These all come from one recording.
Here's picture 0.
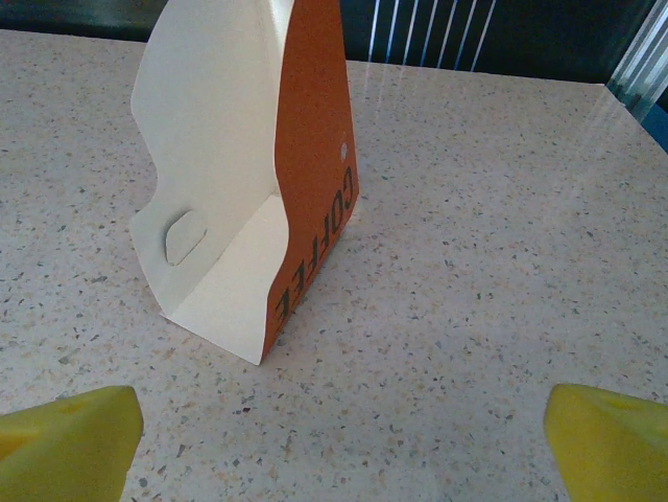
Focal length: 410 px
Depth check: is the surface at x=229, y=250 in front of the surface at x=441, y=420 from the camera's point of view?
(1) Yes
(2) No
(2)

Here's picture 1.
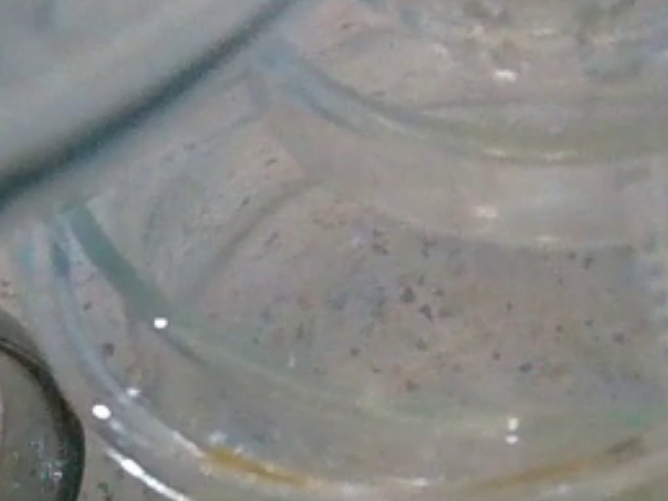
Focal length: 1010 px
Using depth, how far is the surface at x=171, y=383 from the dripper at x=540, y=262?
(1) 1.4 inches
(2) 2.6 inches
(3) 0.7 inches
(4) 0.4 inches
(2)

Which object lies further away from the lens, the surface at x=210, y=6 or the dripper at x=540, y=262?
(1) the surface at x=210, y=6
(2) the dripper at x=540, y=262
(1)

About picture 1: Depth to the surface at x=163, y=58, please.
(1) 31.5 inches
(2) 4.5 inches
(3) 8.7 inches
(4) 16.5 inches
(3)

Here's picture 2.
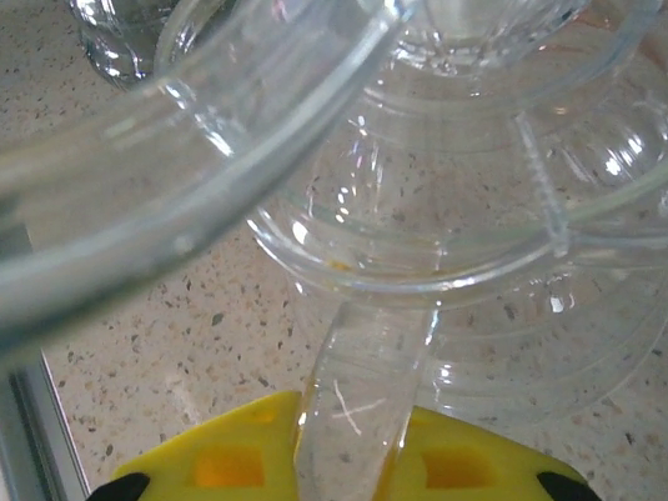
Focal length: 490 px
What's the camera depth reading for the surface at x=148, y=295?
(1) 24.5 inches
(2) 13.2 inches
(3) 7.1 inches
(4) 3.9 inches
(3)

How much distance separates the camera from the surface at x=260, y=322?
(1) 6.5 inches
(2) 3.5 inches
(1)

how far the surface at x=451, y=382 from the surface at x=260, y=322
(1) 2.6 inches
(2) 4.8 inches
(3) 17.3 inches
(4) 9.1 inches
(1)

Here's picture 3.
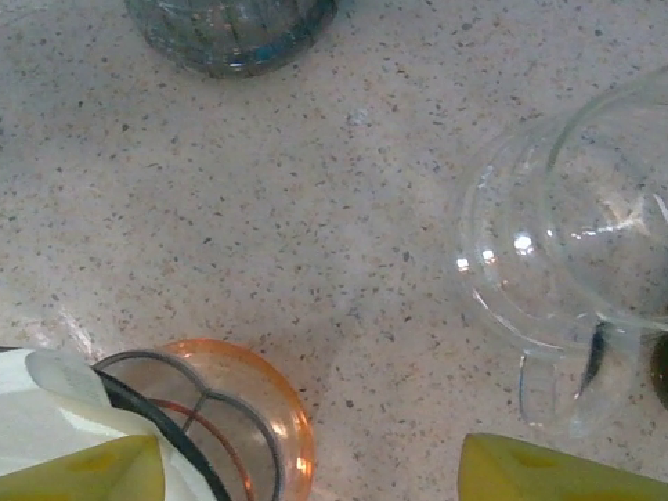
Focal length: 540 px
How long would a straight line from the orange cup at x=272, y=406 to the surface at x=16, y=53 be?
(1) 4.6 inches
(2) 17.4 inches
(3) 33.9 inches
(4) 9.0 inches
(4)

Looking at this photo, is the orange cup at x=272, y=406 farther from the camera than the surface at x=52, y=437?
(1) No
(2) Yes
(2)

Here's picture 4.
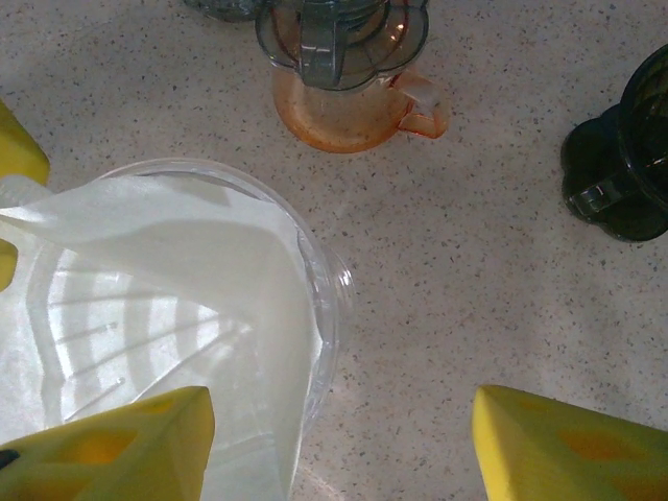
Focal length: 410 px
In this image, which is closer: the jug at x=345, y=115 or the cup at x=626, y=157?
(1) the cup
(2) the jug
(1)

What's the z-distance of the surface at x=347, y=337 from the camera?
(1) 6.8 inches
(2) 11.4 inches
(2)

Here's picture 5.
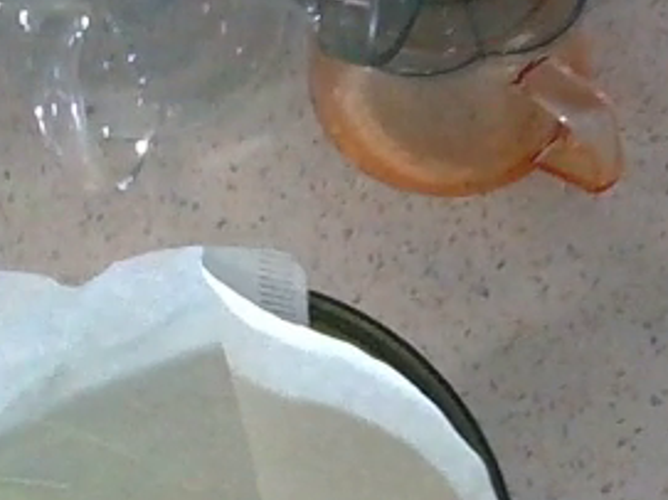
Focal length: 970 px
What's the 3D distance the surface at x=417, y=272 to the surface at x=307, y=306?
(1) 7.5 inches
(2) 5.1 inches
(1)

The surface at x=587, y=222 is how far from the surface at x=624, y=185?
0.8 inches

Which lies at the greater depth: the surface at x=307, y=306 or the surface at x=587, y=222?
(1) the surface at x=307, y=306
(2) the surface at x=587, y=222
(2)

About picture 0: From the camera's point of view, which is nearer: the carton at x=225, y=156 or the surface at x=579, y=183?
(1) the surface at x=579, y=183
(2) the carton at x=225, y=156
(2)

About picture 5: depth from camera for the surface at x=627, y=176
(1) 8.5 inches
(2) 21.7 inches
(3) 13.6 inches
(3)

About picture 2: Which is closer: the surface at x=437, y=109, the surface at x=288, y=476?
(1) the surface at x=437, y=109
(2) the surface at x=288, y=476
(2)

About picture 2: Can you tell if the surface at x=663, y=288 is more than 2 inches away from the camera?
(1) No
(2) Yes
(2)

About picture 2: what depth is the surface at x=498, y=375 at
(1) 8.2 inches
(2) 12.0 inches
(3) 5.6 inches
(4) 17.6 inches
(3)

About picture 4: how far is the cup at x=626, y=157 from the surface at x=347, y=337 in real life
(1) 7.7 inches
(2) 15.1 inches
(1)

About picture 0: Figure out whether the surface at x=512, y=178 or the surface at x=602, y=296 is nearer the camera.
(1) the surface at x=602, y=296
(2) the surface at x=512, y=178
(1)

